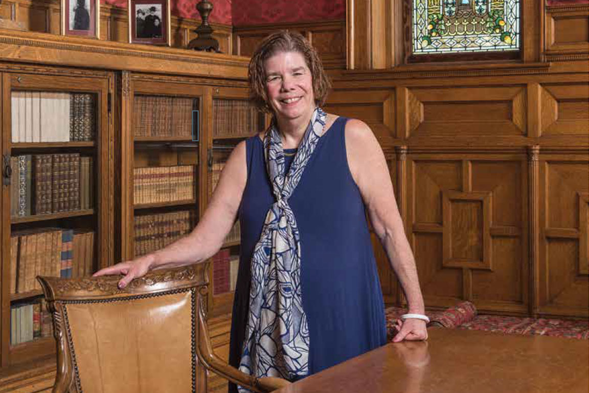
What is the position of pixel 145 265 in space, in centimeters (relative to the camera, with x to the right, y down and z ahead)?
(-44, 20, 256)

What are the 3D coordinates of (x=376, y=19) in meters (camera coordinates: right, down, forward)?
(0.54, -1.16, 5.75)

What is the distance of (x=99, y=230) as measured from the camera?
4453mm

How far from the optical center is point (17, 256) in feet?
13.3

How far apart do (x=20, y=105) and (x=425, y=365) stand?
256 centimetres

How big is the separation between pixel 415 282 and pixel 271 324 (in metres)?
0.44

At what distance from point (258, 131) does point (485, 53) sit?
1514mm

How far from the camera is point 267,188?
2648 mm

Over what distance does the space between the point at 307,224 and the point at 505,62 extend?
3196 mm

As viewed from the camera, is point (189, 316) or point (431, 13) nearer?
point (189, 316)

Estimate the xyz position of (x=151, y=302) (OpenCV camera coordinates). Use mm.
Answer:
(-415, 308, 2547)

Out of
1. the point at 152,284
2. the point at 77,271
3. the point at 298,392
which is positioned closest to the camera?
the point at 298,392

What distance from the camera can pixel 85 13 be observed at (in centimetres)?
458

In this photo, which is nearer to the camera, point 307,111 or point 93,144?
point 307,111

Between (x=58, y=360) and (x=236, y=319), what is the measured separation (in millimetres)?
567

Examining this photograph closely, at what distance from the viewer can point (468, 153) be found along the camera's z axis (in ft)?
17.8

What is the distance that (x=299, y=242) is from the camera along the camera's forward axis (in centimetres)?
257

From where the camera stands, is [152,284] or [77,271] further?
[77,271]

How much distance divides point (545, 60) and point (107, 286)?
3556mm

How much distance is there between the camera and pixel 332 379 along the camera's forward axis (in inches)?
82.7

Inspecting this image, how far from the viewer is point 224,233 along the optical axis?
9.02ft

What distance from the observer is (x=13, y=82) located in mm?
3955

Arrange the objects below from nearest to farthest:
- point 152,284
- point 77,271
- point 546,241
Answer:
point 152,284 → point 77,271 → point 546,241
